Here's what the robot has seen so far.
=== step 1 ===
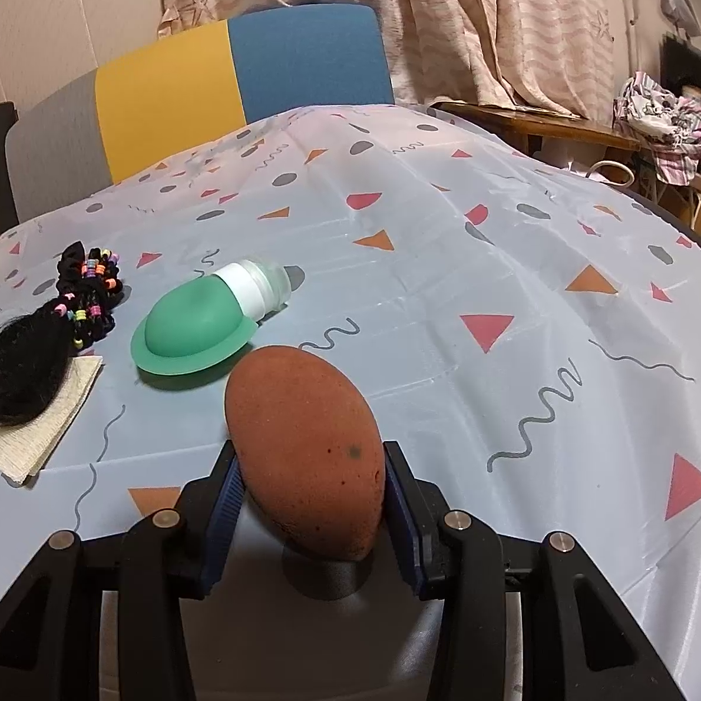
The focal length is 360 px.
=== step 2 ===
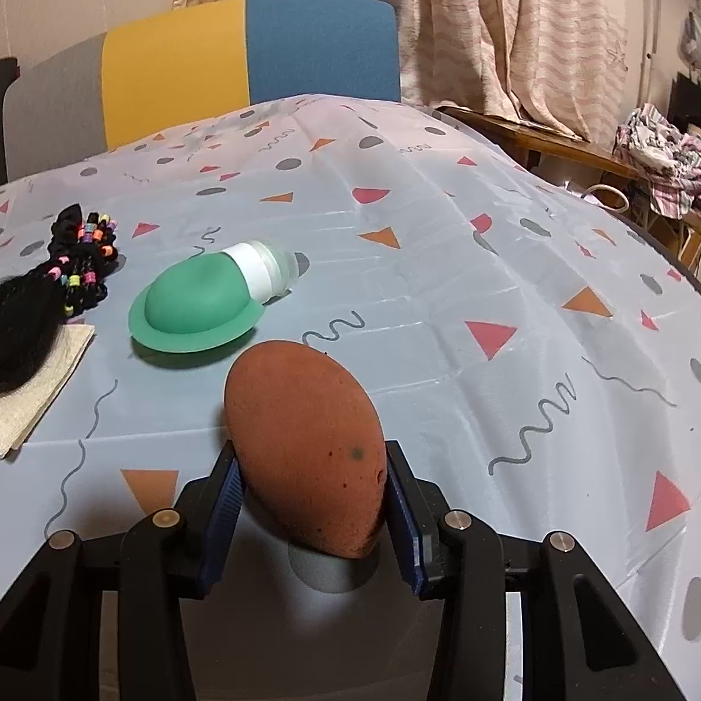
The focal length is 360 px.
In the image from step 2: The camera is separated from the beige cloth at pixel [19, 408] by 0.130 m.
